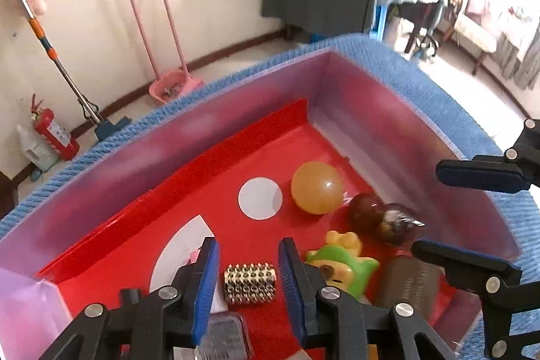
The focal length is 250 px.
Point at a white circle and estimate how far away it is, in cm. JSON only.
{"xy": [261, 199], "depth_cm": 17.8}
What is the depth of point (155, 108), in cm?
118.5
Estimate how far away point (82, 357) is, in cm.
4.2
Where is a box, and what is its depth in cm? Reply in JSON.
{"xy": [208, 151], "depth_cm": 16.6}
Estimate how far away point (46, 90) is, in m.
0.816
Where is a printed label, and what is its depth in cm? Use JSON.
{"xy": [223, 336], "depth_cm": 12.1}
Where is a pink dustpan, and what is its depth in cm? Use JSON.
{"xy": [172, 84], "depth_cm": 119.5}
